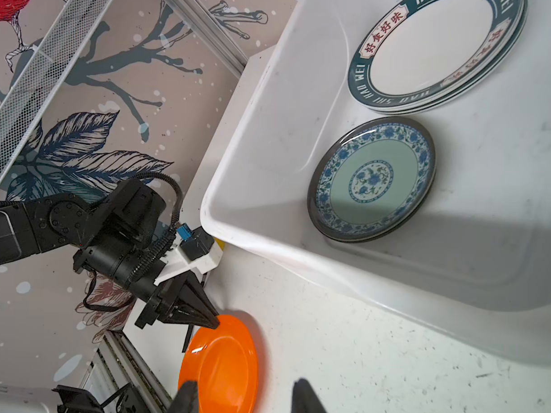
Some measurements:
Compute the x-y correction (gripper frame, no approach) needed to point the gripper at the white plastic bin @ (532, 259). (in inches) Right: 8.9 in, down: 1.7 in
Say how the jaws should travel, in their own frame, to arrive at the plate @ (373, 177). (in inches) Right: 6.2 in, down: 1.2 in, forward: 11.0 in
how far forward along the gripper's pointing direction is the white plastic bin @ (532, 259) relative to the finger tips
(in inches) Roughly 5.3 in
